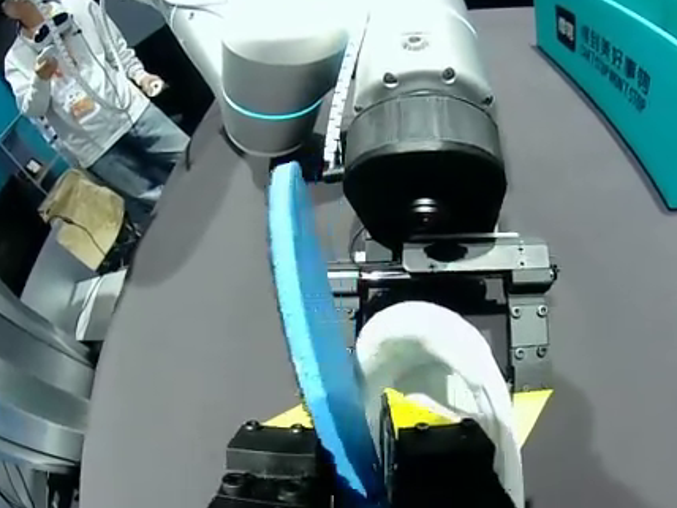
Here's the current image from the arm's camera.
Input: Any idea how far the point at x=353, y=437 is from the point at x=318, y=0?
Options: 107 millimeters | 171 millimeters | 274 millimeters
Output: 274 millimeters
Input: What is the direct line distance between the point at x=519, y=24 and the point at x=214, y=255?
Options: 1149 millimeters | 659 millimeters | 2004 millimeters
Output: 659 millimeters
Input: I want to know how far the point at x=611, y=109 is from the camera.
Options: 703 millimeters | 419 millimeters | 249 millimeters
Output: 249 millimeters
